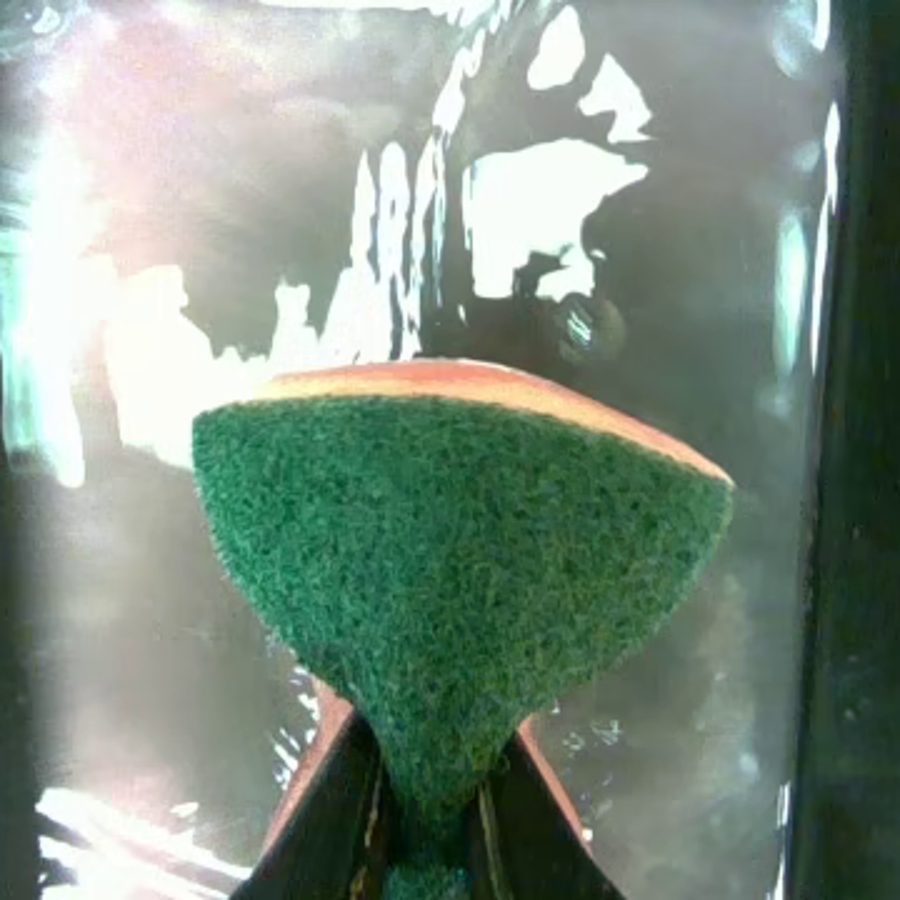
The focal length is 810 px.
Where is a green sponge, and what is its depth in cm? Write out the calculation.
Location: (468, 541)
Opposite edges: (276, 400), (582, 680)
Size in pixels = √((582 - 276)² + (680 - 400)²) = 415 px
Physical size ≈ 4.0 cm
Depth = focal length × physical size / size in pixels = 810 × 4.0 / 415 = 7.8 cm
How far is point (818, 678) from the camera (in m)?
0.181
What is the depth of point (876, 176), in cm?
16.1
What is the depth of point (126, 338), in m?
0.183
